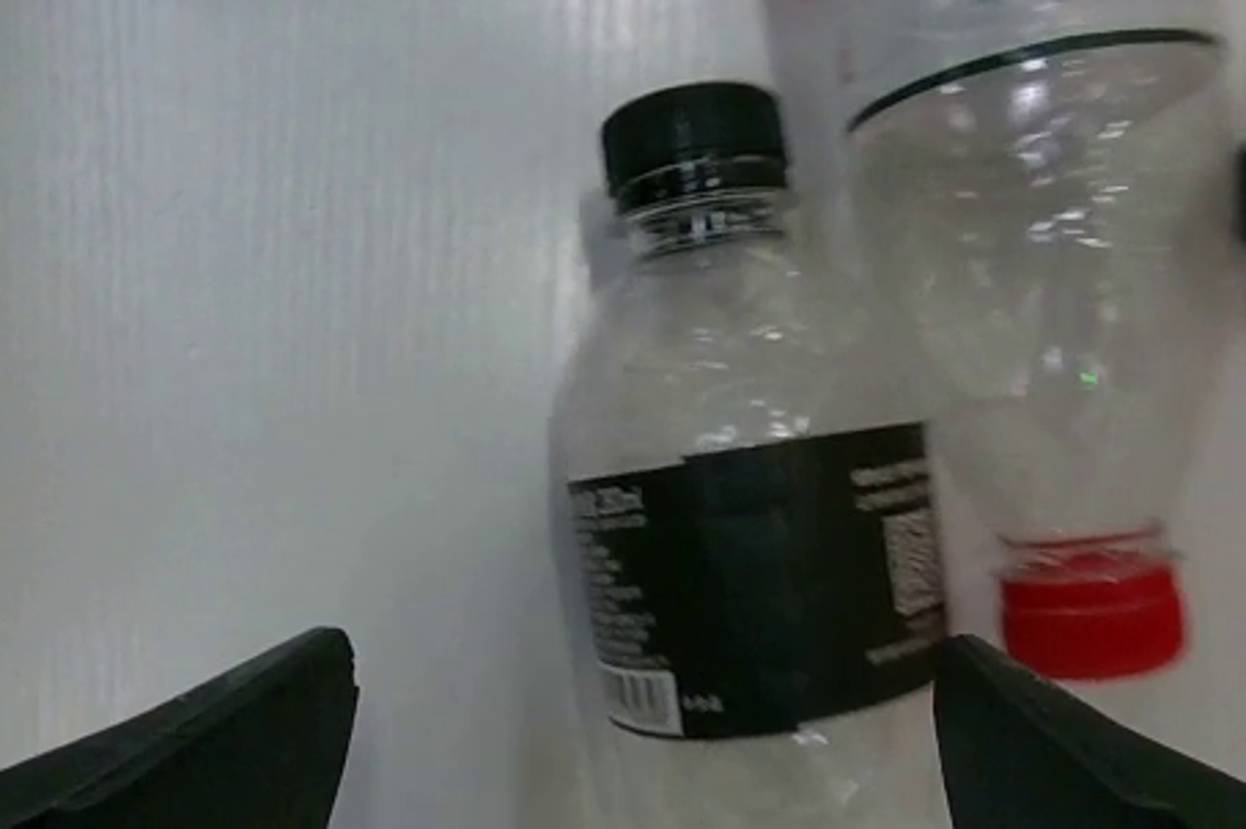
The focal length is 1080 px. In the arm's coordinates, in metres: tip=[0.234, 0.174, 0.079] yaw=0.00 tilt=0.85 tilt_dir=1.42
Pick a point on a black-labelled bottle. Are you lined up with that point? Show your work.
Black-labelled bottle: at (750, 583)
Going straight down, the gripper lands at: (622, 636)
Gap right in the picture ≈ 0.018 m
Gap up in the picture ≈ 0.009 m
Picture right, in the arm's axes = (cos(yaw), sin(yaw)) = (cos(0.00), sin(0.00)) = (1.000, 0.000)
Picture up, in the arm's axes = (-sin(yaw), cos(yaw)) = (0.000, 1.000)
Move = gap right × picture right + gap up × picture up = 0.018 × (1.000, 0.000) + 0.009 × (0.000, 1.000) = (0.018, 0.009) m
Goal = tip + move = (0.234, 0.174) + (0.018, 0.009) = (0.252, 0.183) m
Distance to move = √(0.018² + 0.009²) = 0.02012 m
Lined up (within 0.02 m)? 0.02012 ≥ 0.02, so no
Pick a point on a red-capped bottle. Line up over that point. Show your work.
Red-capped bottle: at (1027, 226)
Going straight down, the gripper lands at: (622, 636)
Gap right in the picture ≈ 0.067 m
Gap up in the picture ≈ 0.066 m
Picture right, in the arm's axes = (cos(yaw), sin(yaw)) = (cos(0.00), sin(0.00)) = (1.000, 0.000)
Picture up, in the arm's axes = (-sin(yaw), cos(yaw)) = (0.000, 1.000)
Move = gap right × picture right + gap up × picture up = 0.067 × (1.000, 0.000) + 0.066 × (0.000, 1.000) = (0.067, 0.066) m
Goal = tip + move = (0.234, 0.174) + (0.067, 0.066) = (0.301, 0.240) m
Distance to move = √(0.067² + 0.066²) = 0.094 m
Lined up before moving (within 0.02 m)? 0.094 ≥ 0.02, so no
